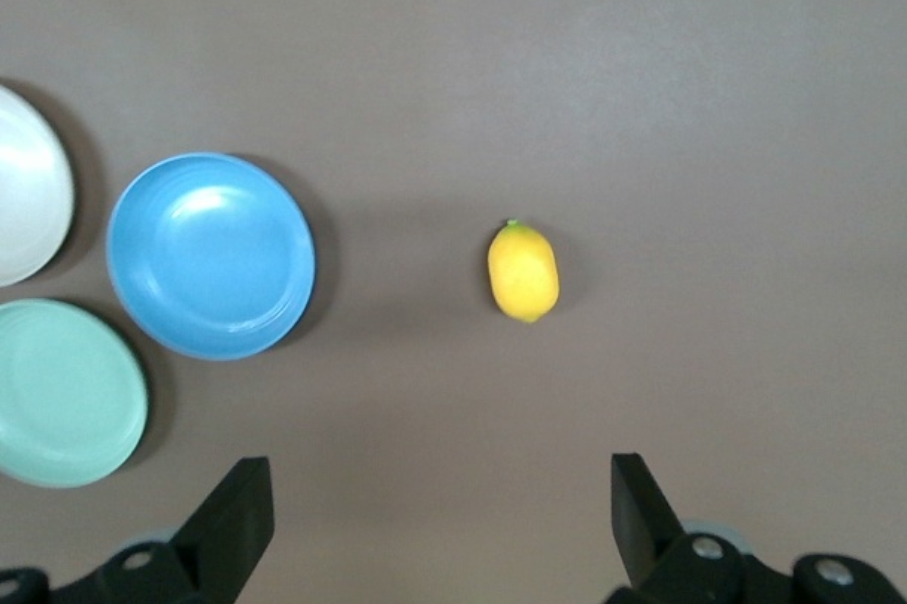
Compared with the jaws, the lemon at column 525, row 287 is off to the right.
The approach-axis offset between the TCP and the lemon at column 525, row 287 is 33.5cm.
